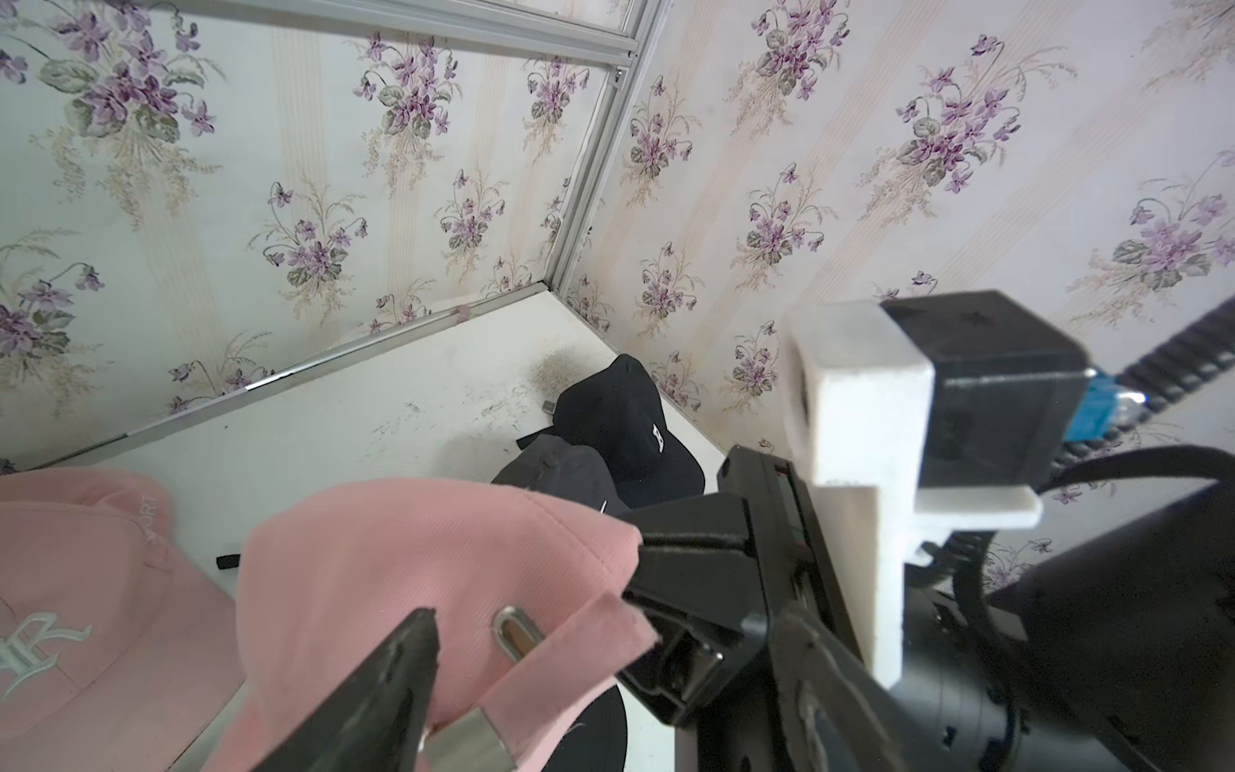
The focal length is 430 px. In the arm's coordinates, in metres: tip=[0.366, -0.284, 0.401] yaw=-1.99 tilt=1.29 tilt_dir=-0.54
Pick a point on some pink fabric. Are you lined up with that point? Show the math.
Pink fabric: at (469, 561)
Where the gripper would land, going straight down: (579, 654)
Offset right in the image: about -0.030 m
Offset up in the image: about 0.021 m
Image right, in the arm's axes = (cos(yaw), sin(yaw)) = (cos(-1.99), sin(-1.99)) = (-0.407, -0.913)
Image up, in the arm's axes = (-sin(yaw), cos(yaw)) = (0.913, -0.407)
Move = offset right * image right + offset up * image up = -0.030 * (-0.407, -0.913) + 0.021 * (0.913, -0.407) = (0.031, 0.019) m
Target = tip + move = (0.366, -0.284) + (0.031, 0.019) = (0.397, -0.265) m
Length of the move = sqrt(0.031^2 + 0.019^2) = 0.036 m
Lined up (within 0.02 m)? 0.036 >= 0.02, so no
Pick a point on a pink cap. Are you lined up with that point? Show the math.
Pink cap: at (122, 671)
Where the gripper would land, going straight down: (579, 654)
Offset right in the image: about -0.225 m
Offset up in the image: about 0.052 m (measured parallel to the ground, though from here the point appears below the landing spot)
Image right, in the arm's axes = (cos(yaw), sin(yaw)) = (cos(-1.99), sin(-1.99)) = (-0.407, -0.913)
Image up, in the arm's axes = (-sin(yaw), cos(yaw)) = (0.913, -0.407)
Move = offset right * image right + offset up * image up = -0.225 * (-0.407, -0.913) + 0.052 * (0.913, -0.407) = (0.139, 0.184) m
Target = tip + move = (0.366, -0.284) + (0.139, 0.184) = (0.505, -0.100) m
Length of the move = sqrt(0.139^2 + 0.184^2) = 0.231 m
Lined up (within 0.02 m)? 0.231 >= 0.02, so no
